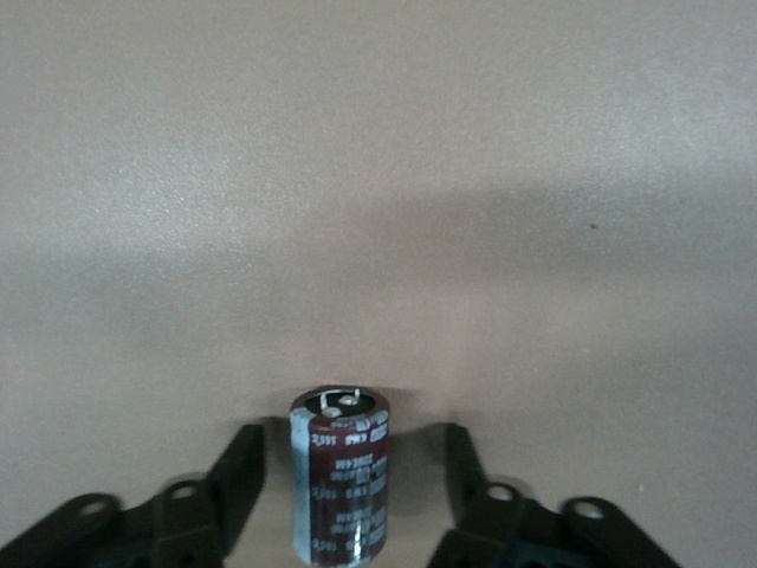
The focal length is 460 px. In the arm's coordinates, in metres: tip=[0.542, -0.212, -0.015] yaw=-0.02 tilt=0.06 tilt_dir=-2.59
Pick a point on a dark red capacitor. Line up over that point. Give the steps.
Dark red capacitor: pixel (342, 476)
Where the gripper would land: (353, 462)
Error right in the image: about 0.001 m
Error up in the image: about 0.014 m, after correcting for the viewing angle (in raw pixels, the point is below the landing spot)
Image right, in the arm's axes = (cos(yaw), sin(yaw)) = (cos(-0.02), sin(-0.02)) = (1.000, -0.020)
Image up, in the arm's axes = (-sin(yaw), cos(yaw)) = (0.020, 1.000)
Move = error right * image right + error up * image up = 0.001 * (1.000, -0.020) + 0.014 * (0.020, 1.000) = (0.001, 0.014) m
Goal = tip + move = (0.542, -0.212) + (0.001, 0.014) = (0.543, -0.198) m
Length of the move = sqrt(0.001^2 + 0.014^2) = 0.014 m
Lined up to begin with (within 0.02 m)? 0.014 < 0.02, so yes
